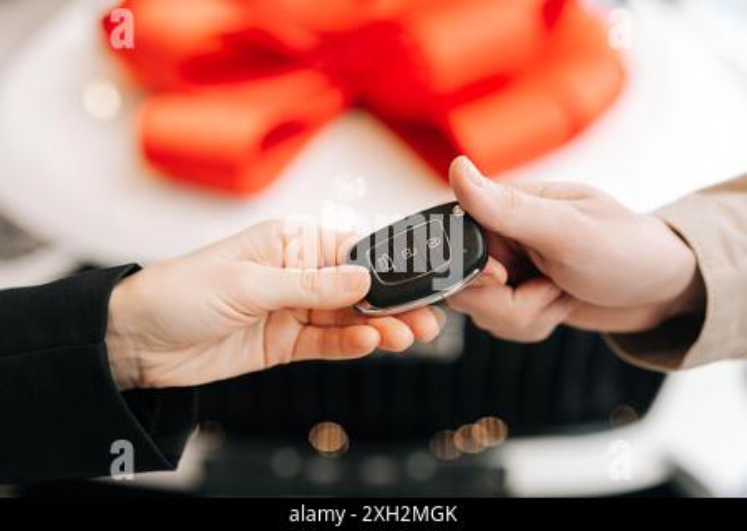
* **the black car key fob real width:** 4.3 centimeters
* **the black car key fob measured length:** 7.0 centimeters
